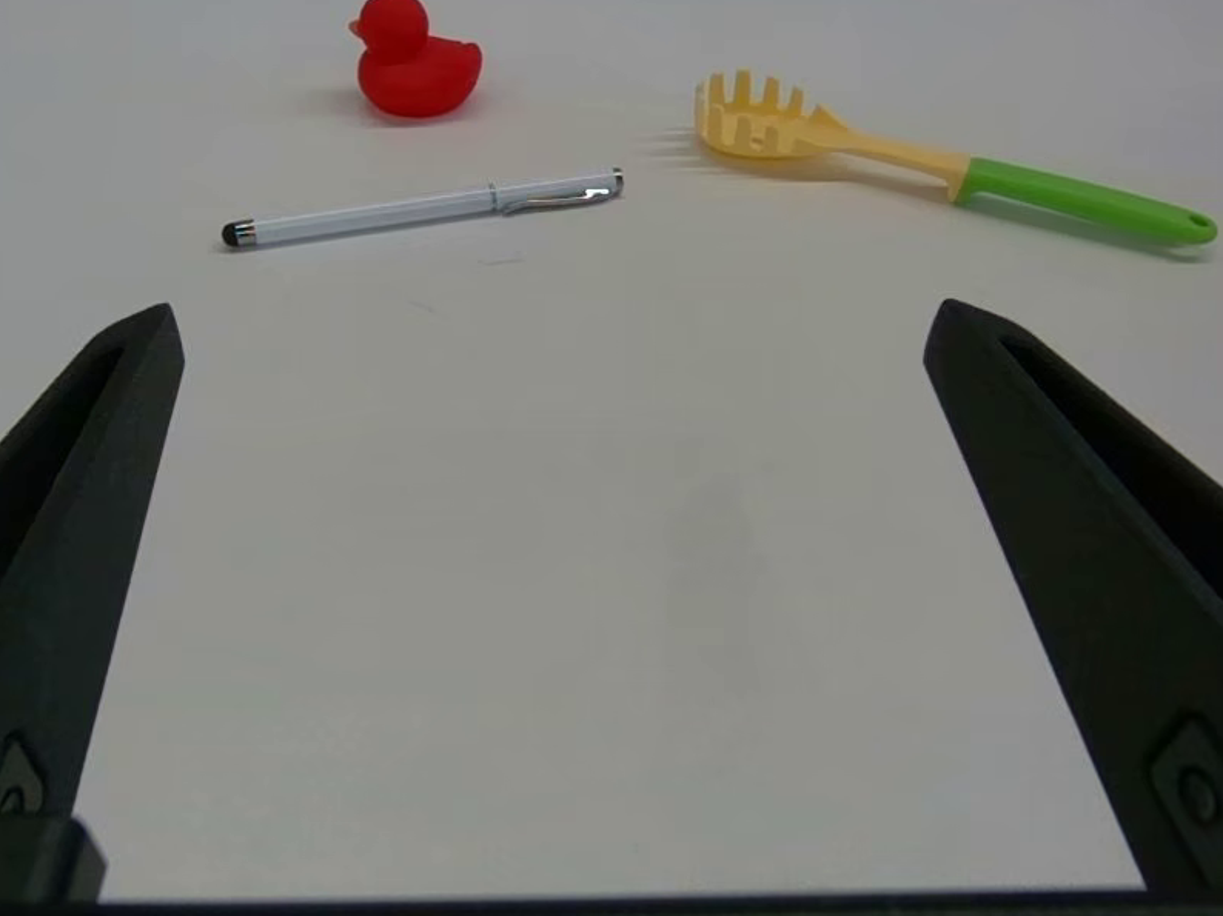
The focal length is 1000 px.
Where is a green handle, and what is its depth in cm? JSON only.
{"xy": [1089, 202], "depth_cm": 32.4}
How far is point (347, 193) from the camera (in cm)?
35.9
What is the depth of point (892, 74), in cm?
42.7
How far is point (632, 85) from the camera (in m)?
0.420
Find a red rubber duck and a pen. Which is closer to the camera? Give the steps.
Red rubber duck: at (419, 71), depth ≈ 39.0 cm
Pen: at (583, 190), depth ≈ 35.0 cm
Comparison: 35.0 < 39.0
Closer to the camera: pen
